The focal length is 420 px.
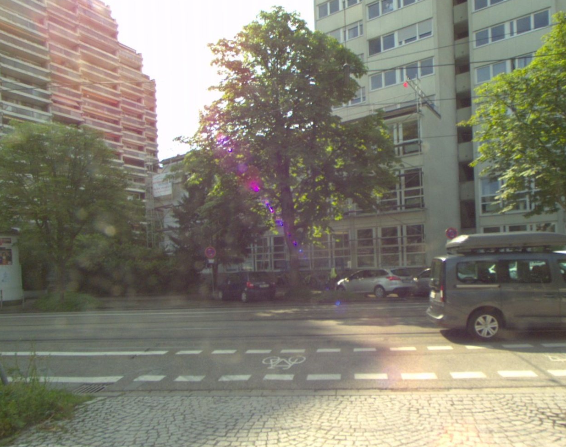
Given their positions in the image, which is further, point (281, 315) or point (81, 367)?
point (281, 315)

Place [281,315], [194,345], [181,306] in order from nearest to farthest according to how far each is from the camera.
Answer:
[194,345] → [281,315] → [181,306]

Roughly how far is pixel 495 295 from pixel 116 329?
1081cm

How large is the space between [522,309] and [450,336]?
1.32 meters

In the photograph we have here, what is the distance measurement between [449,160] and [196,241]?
18256 mm

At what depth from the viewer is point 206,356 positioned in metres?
8.56

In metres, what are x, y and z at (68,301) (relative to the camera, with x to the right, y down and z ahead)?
(-10.21, 3.84, 20.68)

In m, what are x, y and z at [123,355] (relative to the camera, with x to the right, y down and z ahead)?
(-3.43, 2.88, 9.08)

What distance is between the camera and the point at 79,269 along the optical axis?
28.4 metres

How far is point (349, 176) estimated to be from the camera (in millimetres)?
20116

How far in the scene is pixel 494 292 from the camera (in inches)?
278

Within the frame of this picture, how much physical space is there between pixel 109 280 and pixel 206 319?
51.7 ft

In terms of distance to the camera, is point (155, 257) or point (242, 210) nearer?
point (242, 210)

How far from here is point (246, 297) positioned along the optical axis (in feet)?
64.3

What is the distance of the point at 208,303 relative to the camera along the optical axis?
21181 millimetres

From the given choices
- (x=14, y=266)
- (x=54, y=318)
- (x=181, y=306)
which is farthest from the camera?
(x=14, y=266)

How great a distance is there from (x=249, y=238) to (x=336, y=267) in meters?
6.11

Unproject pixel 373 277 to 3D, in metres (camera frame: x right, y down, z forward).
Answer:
(4.20, 2.50, 18.71)

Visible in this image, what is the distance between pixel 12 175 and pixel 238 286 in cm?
1513

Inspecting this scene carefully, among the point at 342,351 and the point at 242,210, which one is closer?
the point at 342,351

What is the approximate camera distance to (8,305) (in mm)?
23304

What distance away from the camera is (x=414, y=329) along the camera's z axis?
7262 mm

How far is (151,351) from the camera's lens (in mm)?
9287
